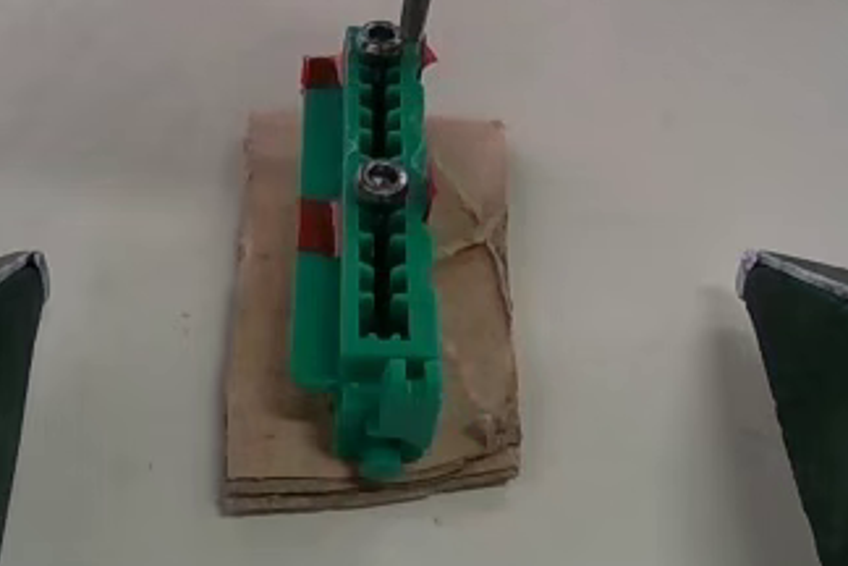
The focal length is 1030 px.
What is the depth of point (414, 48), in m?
0.105
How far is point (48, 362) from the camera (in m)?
0.104
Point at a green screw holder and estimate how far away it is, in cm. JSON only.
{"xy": [365, 305], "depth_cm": 9.0}
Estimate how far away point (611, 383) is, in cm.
10.3
